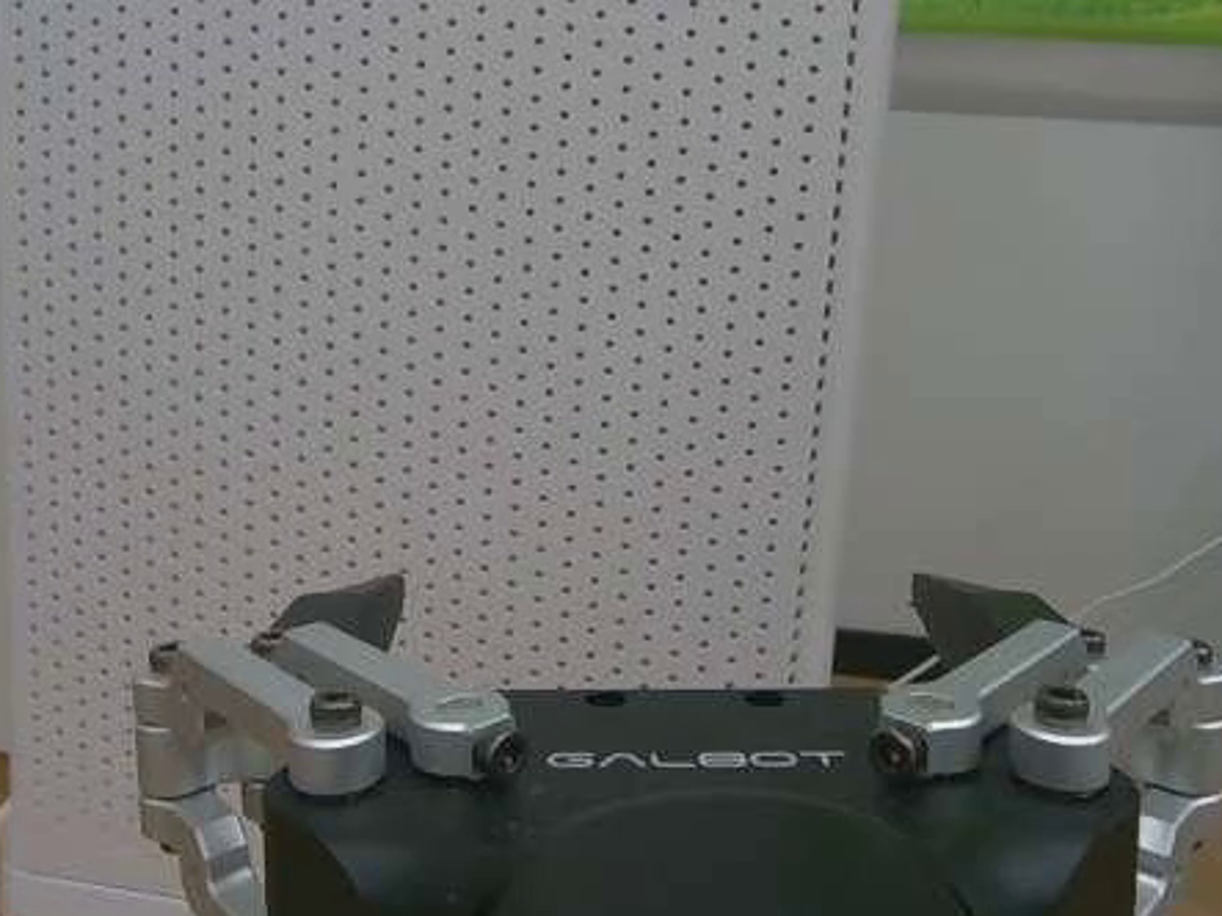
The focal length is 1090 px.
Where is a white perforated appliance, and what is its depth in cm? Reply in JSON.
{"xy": [451, 1], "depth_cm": 61.0}
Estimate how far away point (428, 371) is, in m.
0.646
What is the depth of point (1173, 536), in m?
1.271
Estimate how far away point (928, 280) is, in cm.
125.8
